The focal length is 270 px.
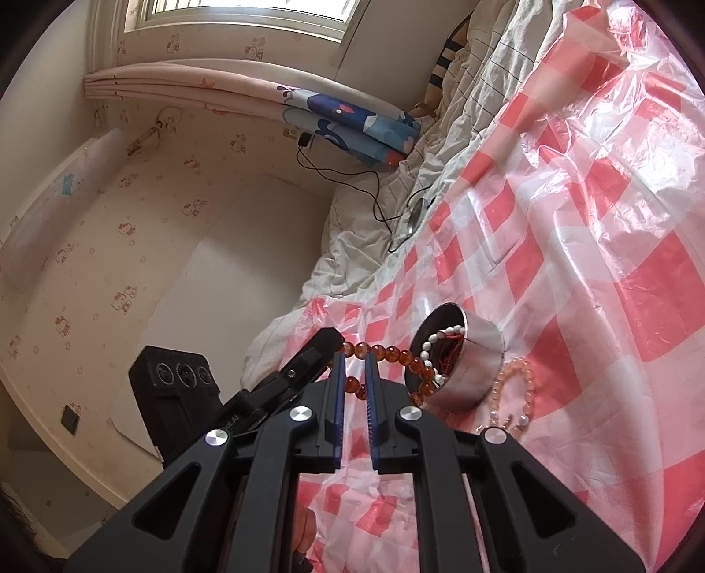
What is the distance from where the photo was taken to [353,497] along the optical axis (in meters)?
0.299

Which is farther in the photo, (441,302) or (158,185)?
(158,185)

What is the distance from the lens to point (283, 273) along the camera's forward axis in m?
1.073

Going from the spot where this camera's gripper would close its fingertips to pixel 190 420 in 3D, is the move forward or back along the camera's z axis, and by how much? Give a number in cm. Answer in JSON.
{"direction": "forward", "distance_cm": 2.5}

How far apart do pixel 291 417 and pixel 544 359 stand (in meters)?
0.167

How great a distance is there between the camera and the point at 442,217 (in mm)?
425

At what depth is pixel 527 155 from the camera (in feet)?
0.785

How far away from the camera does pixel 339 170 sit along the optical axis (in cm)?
100.6

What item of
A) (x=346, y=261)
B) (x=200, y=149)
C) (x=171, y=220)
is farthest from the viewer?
(x=200, y=149)

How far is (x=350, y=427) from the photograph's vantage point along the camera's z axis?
1.444 ft

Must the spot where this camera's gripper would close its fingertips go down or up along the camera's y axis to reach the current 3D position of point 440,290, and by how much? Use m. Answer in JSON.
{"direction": "up", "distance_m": 0.043}

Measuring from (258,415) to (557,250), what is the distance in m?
0.221

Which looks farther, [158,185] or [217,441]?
[158,185]

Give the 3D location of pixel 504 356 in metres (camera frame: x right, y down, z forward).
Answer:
(0.129, 0.052, 0.203)

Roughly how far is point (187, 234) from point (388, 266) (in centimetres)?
87.5

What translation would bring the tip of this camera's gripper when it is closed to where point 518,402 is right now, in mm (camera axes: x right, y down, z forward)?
(117, 40, 28)

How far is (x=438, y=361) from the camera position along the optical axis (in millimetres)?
261

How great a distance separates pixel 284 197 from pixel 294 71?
64.3cm

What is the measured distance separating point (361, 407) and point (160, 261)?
982mm

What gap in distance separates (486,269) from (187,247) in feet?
3.618

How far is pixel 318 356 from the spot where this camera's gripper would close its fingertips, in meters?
0.041

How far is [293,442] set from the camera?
2.66 inches

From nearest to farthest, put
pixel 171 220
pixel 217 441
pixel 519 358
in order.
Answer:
pixel 217 441, pixel 519 358, pixel 171 220

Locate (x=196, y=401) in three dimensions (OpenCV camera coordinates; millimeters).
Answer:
(-124, 83, 176)

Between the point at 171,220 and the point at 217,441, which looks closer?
the point at 217,441

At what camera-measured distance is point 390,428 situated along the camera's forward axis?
7.6 centimetres

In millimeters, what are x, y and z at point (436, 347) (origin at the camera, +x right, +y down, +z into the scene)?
(83, 52, 261)
